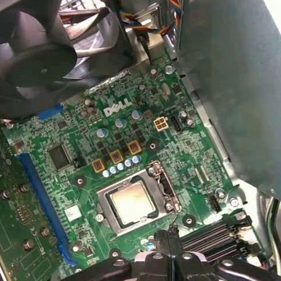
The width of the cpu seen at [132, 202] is 0.034 m.
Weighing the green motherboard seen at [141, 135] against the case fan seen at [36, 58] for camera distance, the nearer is the case fan.
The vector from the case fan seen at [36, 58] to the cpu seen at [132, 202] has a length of 0.142 m.
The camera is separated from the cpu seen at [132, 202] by 0.208 m.
